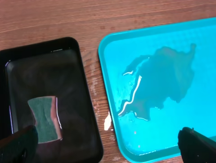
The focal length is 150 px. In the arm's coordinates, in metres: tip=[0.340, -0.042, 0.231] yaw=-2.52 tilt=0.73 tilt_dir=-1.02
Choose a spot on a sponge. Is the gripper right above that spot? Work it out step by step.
Sponge: at (43, 118)
Spot straight below the gripper: (100, 126)
Error right in the picture ≈ -0.116 m
Error up in the picture ≈ 0.013 m
Picture right, in the arm's axes = (cos(yaw), sin(yaw)) = (cos(-2.52), sin(-2.52)) = (-0.813, -0.582)
Picture up, in the arm's axes = (-sin(yaw), cos(yaw)) = (0.582, -0.813)
Move = error right · picture right + error up · picture up = -0.116 · (-0.813, -0.582) + 0.013 · (0.582, -0.813) = (0.102, 0.057) m
Target = tip + move = (0.340, -0.042) + (0.102, 0.057) = (0.442, 0.015) m
Distance to move = √(0.102² + 0.057²) = 0.117 m
Lined up (within 0.02 m)? 0.117 ≥ 0.02, so no
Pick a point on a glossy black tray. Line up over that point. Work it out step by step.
Glossy black tray: at (0, 113)
Spot straight below the gripper: (100, 126)
Error right in the picture ≈ -0.204 m
Error up in the picture ≈ 0.022 m
Picture right, in the arm's axes = (cos(yaw), sin(yaw)) = (cos(-2.52), sin(-2.52)) = (-0.813, -0.582)
Picture up, in the arm's axes = (-sin(yaw), cos(yaw)) = (0.582, -0.813)
Move = error right · picture right + error up · picture up = -0.204 · (-0.813, -0.582) + 0.022 · (0.582, -0.813) = (0.179, 0.101) m
Target = tip + move = (0.340, -0.042) + (0.179, 0.101) = (0.519, 0.059) m
Distance to move = √(0.179² + 0.101²) = 0.206 m
Lined up before moving (within 0.02 m)? 0.206 ≥ 0.02, so no
